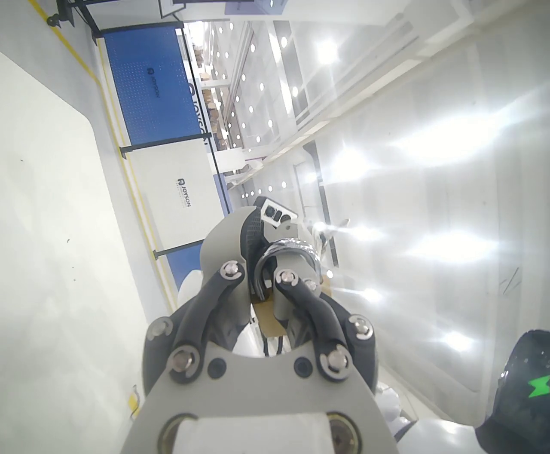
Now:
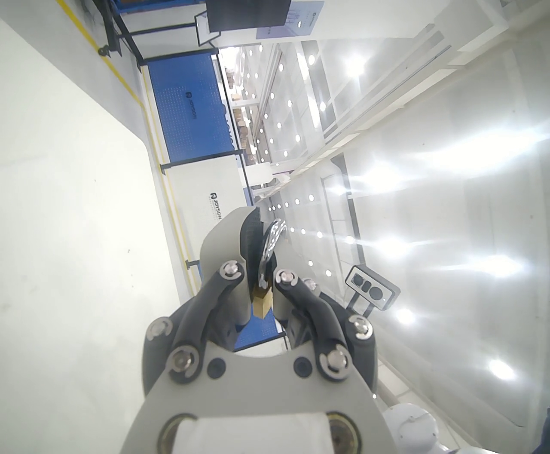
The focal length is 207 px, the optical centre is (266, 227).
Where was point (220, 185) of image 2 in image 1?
[188, 170]
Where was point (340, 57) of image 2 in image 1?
[312, 42]
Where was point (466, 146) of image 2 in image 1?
[429, 136]
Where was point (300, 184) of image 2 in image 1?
[273, 170]
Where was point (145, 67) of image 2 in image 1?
[101, 39]
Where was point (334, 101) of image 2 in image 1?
[307, 87]
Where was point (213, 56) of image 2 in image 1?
[178, 30]
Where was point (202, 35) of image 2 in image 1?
[164, 6]
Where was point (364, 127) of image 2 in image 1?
[335, 114]
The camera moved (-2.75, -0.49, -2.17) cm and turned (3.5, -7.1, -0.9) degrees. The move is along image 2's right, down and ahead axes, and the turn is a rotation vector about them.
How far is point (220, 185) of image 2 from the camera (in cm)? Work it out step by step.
Same point in image 1: (188, 170)
Lens distortion: small
Without the rotation = (188, 170) rotated by (-3.5, 7.1, 0.9) degrees = (218, 184)
Shift in x = 218 - 220 = -2 px, too small to triangulate
Depth ~ 297.5 cm
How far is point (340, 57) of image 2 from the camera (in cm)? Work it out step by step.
Same point in image 1: (312, 42)
Lens distortion: too large to triangulate
Depth ~ 418.9 cm
